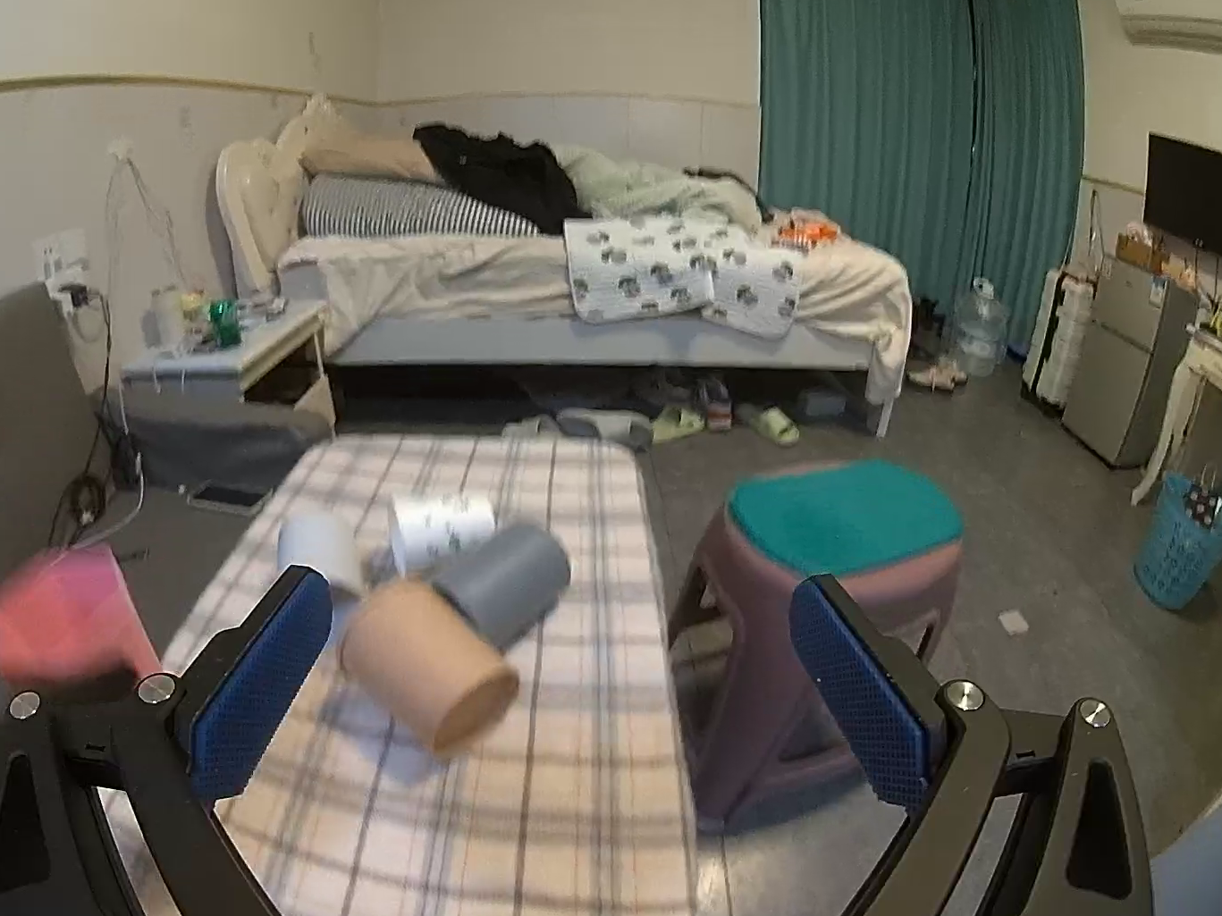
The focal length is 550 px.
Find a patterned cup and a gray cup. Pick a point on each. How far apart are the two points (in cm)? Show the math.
Patterned cup: pixel (443, 518), depth ≈ 43.3 cm
Gray cup: pixel (506, 582), depth ≈ 36.8 cm
Difference in the image plane ≈ 6.5 cm
Depth difference = 43.3 − 36.8 = 6.5 cm
Straight-line distance = √(difference in the image plane² + depth difference²) = √(6.5² + 6.5²) = 9.2 cm
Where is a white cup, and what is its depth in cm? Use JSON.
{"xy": [317, 542], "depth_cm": 38.2}
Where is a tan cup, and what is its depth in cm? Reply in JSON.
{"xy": [430, 671], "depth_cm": 27.8}
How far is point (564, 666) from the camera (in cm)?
36.4
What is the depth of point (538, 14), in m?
2.357
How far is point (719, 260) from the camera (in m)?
1.450
